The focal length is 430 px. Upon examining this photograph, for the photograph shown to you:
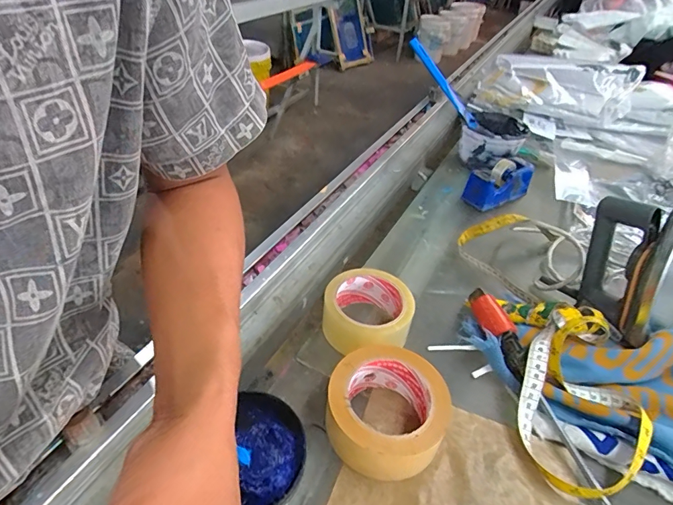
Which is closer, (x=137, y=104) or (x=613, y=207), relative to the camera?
(x=137, y=104)

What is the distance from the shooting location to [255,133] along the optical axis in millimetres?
341

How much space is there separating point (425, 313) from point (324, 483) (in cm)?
24.7

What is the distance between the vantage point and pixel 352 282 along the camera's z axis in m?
0.52

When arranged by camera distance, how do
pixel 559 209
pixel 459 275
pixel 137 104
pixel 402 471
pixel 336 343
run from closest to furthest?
pixel 137 104 → pixel 402 471 → pixel 336 343 → pixel 459 275 → pixel 559 209

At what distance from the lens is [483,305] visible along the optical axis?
0.51 metres

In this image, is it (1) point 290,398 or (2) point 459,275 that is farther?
(2) point 459,275

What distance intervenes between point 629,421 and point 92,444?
1.633 feet

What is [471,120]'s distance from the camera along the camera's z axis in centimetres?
84.1

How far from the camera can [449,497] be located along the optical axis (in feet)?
1.23

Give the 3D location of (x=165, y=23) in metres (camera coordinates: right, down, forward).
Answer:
(-0.094, -0.126, 0.235)

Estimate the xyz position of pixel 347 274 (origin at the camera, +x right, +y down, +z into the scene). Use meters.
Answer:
(0.013, 0.026, 0.508)

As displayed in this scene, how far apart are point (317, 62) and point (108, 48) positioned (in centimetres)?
266.7

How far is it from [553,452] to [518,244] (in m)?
0.35

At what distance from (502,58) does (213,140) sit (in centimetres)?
103.4

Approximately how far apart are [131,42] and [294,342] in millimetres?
351

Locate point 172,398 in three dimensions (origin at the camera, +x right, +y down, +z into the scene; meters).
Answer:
(-0.088, 0.079, 0.230)

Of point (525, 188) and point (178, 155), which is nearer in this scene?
point (178, 155)

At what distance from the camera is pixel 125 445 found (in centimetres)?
39.3

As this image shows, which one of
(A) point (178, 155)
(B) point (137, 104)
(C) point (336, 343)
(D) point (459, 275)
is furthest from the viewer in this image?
(D) point (459, 275)

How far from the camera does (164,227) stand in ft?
1.06

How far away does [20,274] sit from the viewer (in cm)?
22.2

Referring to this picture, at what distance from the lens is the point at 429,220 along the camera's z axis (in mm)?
703
